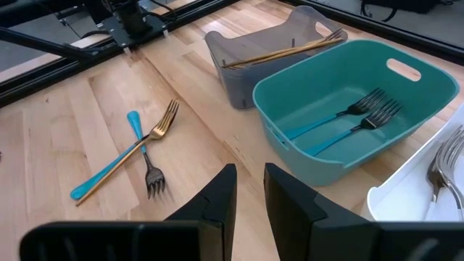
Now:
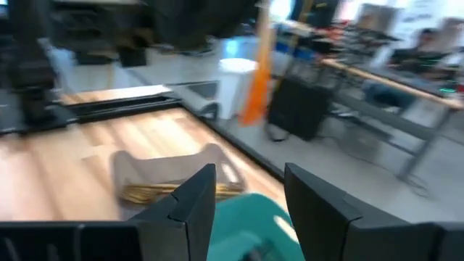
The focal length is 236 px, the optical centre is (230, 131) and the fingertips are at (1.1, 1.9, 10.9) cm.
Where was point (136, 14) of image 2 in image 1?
out of view
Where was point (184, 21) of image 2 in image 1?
out of view
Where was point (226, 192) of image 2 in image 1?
[324, 43]
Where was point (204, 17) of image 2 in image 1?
out of view
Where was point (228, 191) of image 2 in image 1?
[326, 41]
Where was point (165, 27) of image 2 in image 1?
out of view
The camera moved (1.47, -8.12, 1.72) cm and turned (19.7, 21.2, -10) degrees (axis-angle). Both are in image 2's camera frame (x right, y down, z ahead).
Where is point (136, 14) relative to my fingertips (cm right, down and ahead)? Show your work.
In image 1: out of view, so can't triangulate
Estimated depth ≈ 15.6 cm
Right of the camera ≈ -6.3 cm
Down from the camera ≈ -7.9 cm
Offset = (right, down, depth) - fingertips = (-6.3, -7.9, 15.6) - (1.1, 1.9, 10.9) = (-7.4, -9.8, 4.7) cm
Would closing now pinch that exact spot? no
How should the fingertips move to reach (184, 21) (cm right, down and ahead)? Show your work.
In image 1: out of view, so can't triangulate
Estimated depth ≈ 15.6 cm
Right of the camera = (x - centre x) · depth / focal length = (184 - 230) · 15.6 / 236 = -3.0 cm
Down from the camera = (y - centre y) · depth / focal length = (21 - 131) · 15.6 / 236 = -7.3 cm
Offset = (right, down, depth) - fingertips = (-3.0, -7.3, 15.6) - (1.1, 1.9, 10.9) = (-4.1, -9.2, 4.7) cm
Would closing now pinch that exact spot? no
